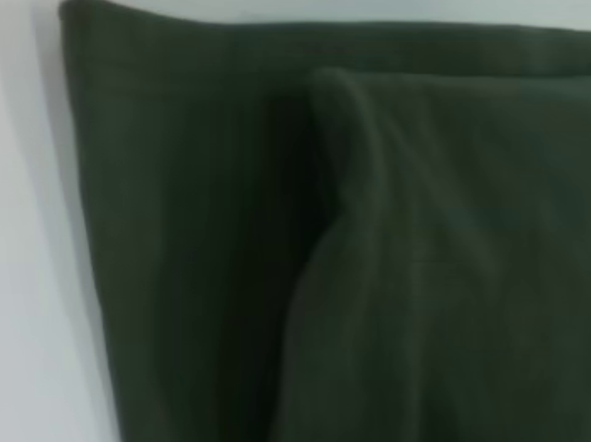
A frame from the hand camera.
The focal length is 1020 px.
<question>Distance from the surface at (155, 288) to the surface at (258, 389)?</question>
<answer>3.1 cm</answer>
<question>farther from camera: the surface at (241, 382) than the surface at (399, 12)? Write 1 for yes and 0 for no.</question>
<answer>0</answer>
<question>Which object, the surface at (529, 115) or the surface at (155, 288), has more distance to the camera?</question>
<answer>the surface at (529, 115)</answer>
